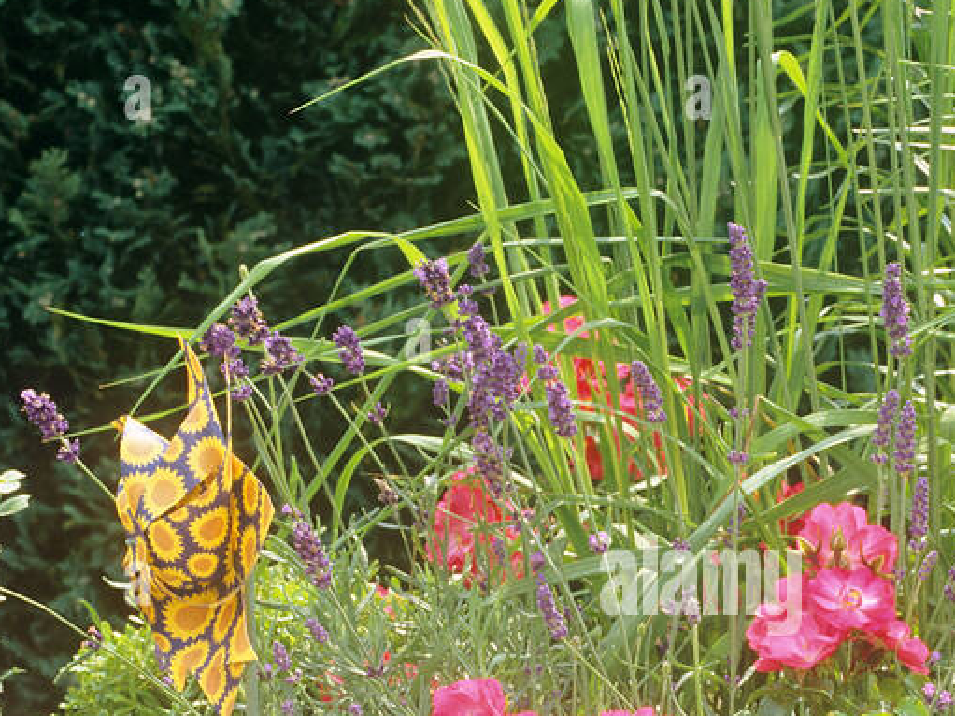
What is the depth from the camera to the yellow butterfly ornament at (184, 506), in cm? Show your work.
Edges: (186, 352), (246, 671)
True size parallel to the image plane ≈ 29.4 cm
Apparent size = √((246 − 186)² + (671 − 352)²) = 325 px
Focal length ≈ 2490 px
Depth = focal length × true size ÷ apparent size = 2490 × 29.4 ÷ 325 = 225.2 cm
